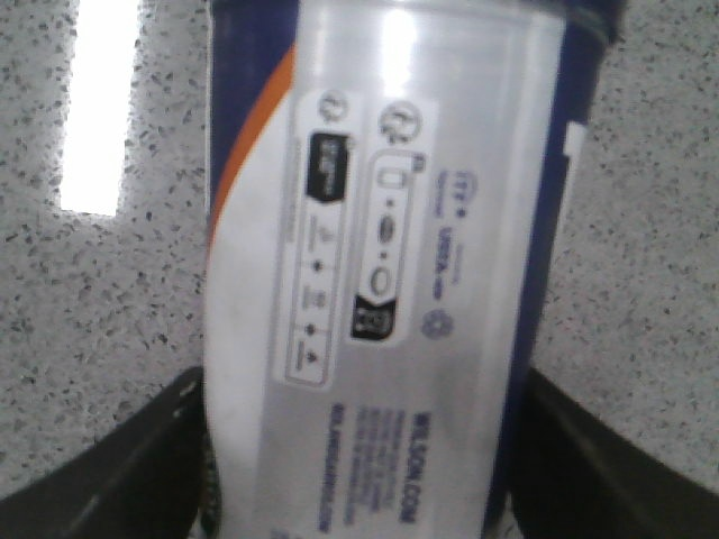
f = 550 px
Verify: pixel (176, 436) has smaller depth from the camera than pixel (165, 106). Yes
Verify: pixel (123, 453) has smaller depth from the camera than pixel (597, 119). Yes
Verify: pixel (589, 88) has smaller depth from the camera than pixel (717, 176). Yes
